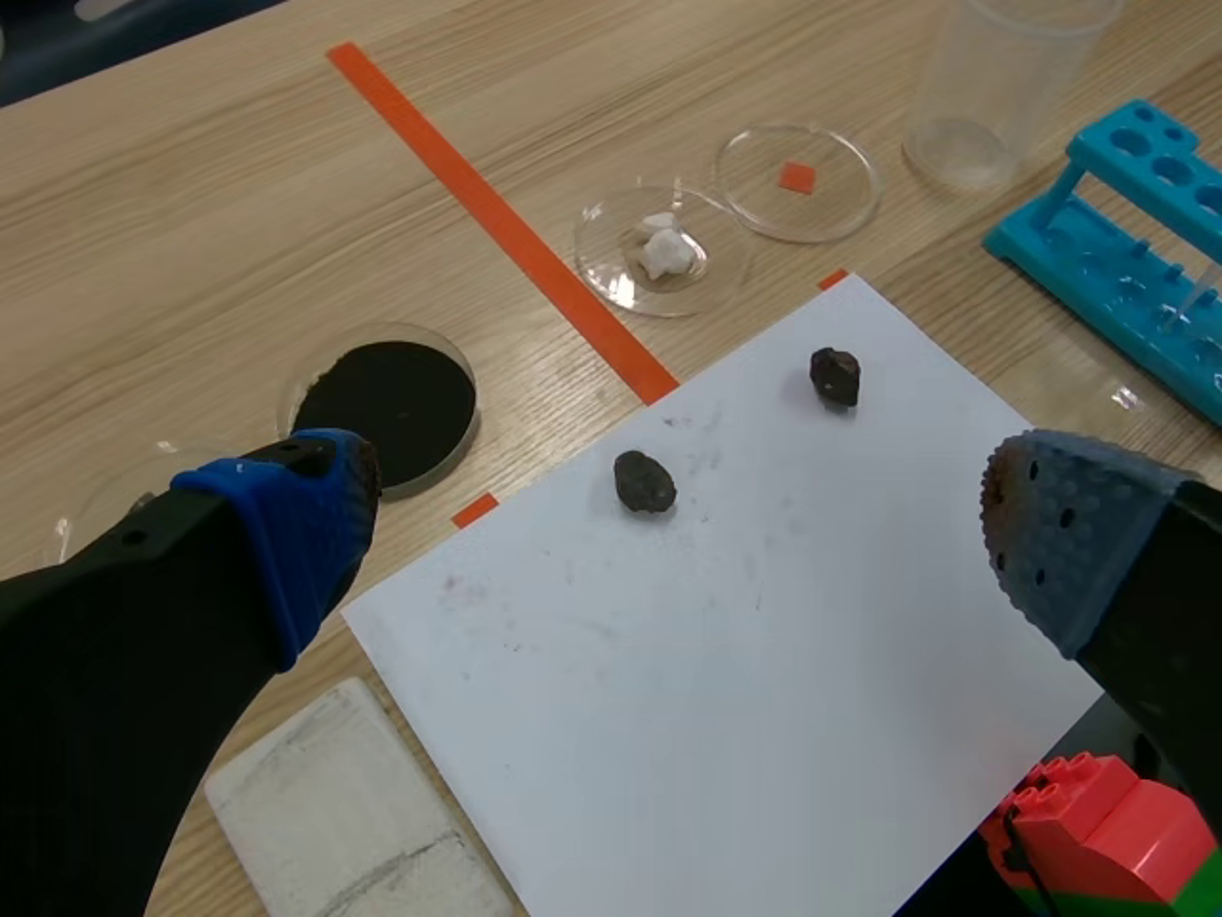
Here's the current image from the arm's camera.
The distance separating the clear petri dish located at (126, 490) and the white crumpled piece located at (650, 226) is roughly 27.2 cm.
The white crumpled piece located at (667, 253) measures 2.6 cm across.
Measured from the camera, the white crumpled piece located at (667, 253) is 37.5 cm away.
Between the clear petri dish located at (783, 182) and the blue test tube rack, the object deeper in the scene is the clear petri dish.
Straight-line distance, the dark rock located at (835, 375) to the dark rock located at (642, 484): 10.5 cm.
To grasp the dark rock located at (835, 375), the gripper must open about 2.1 cm.
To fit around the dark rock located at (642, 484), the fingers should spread 2.4 cm.
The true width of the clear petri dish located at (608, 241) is 9.1 cm.
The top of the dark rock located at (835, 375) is 2.1 cm above the work surface.
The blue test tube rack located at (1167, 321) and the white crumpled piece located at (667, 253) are 24.7 cm apart.
